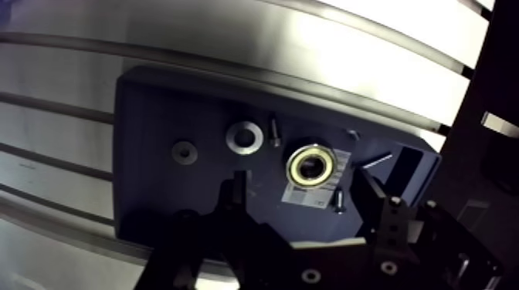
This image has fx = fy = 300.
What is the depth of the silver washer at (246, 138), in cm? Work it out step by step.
Real span: about 2.3 cm
Edge pixels: (225, 138), (262, 138)
Span in pixels = 262 - 225 = 37 px
Depth = focal length * real span / span in pixels = 300 * 2.3 / 37 = 18.6 cm
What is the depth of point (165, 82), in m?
0.15
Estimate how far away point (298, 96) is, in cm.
18.5
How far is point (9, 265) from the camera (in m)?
0.26
